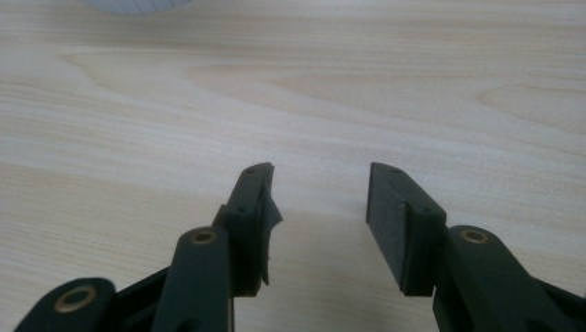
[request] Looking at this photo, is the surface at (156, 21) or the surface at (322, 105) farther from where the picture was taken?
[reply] the surface at (156, 21)
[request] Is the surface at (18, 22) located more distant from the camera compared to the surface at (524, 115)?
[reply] yes
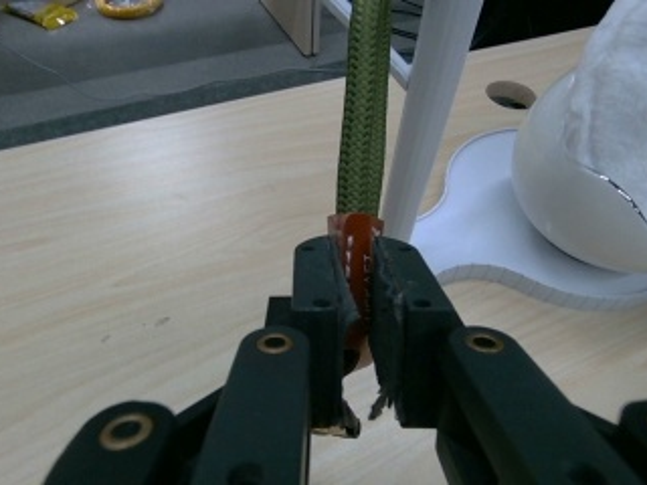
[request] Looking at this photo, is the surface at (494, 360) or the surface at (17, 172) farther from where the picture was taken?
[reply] the surface at (17, 172)
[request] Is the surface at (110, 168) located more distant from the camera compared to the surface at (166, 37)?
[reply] no
